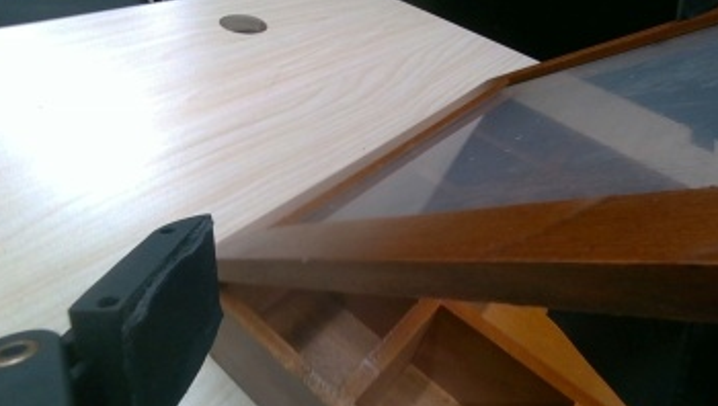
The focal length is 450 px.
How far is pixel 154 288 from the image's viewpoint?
6.9 centimetres

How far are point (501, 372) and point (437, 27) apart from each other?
0.49 meters

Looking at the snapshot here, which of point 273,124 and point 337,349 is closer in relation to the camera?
point 337,349

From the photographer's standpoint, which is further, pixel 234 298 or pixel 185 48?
pixel 185 48

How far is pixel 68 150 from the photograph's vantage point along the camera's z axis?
0.896ft

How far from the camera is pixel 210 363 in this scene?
193 mm

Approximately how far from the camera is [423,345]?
0.20 metres

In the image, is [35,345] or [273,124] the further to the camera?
[273,124]

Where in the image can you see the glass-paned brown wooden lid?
(563, 181)

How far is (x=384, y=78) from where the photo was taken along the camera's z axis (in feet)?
1.41

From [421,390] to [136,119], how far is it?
26.0cm

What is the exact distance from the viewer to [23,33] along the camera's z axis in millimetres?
366

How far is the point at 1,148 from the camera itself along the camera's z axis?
0.861 ft

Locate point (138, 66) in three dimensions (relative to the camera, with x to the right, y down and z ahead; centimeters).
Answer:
(-18.4, -11.4, 36.3)

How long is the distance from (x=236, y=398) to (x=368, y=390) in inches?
2.74

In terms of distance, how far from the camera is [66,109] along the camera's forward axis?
0.30m

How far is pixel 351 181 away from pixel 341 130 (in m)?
0.15

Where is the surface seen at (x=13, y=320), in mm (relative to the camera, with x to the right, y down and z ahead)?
(-153, 52, 187)
